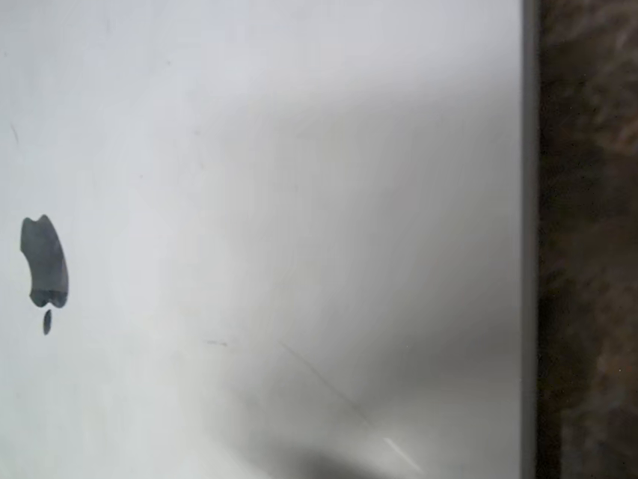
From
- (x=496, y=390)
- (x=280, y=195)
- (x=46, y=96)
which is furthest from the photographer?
(x=46, y=96)

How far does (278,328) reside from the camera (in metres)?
0.11

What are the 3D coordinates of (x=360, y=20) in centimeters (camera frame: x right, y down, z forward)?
(0.7, -3.4, 9.1)

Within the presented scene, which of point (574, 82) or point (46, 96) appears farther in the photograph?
point (46, 96)

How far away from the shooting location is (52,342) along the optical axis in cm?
17.1

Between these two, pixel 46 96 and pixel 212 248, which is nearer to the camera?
pixel 212 248

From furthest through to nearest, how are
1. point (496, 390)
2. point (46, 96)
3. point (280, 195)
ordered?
point (46, 96), point (280, 195), point (496, 390)

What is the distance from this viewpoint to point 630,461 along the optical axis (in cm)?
8.1

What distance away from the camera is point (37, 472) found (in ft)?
0.64

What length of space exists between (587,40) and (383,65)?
3.2 centimetres

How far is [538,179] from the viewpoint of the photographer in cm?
8.8

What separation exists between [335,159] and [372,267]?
20 mm

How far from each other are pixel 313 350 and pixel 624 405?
0.183 ft

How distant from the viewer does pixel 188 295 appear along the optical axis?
12.3cm

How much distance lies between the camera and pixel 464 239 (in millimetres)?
84

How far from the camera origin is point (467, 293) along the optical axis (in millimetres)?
84

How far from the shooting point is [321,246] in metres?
0.10

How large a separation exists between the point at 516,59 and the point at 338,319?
5.0 centimetres

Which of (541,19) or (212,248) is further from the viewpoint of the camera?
(212,248)

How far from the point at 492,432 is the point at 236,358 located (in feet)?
0.19

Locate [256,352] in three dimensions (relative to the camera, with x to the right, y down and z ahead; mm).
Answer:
(-14, 24, 111)

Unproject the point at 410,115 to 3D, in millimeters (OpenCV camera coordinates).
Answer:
(15, -19, 88)

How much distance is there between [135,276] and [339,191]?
0.227 feet
